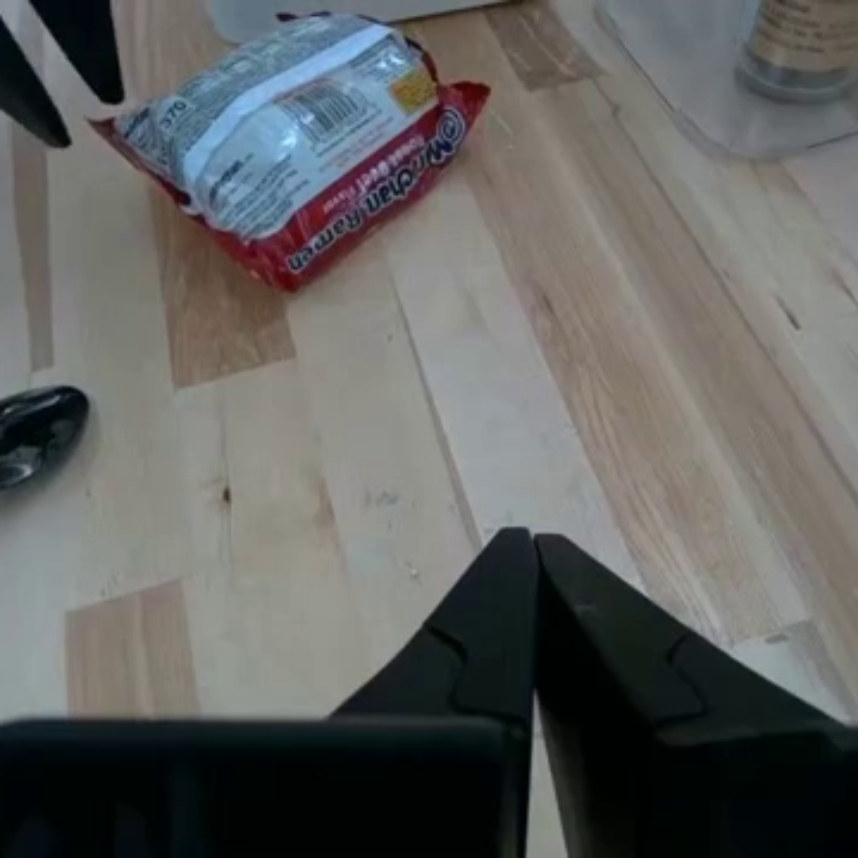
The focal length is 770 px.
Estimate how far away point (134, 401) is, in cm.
28.3
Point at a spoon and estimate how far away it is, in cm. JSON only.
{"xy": [15, 439], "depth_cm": 26.3}
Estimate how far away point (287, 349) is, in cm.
29.2
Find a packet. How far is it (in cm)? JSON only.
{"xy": [301, 141], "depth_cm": 29.3}
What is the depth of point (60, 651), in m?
0.24
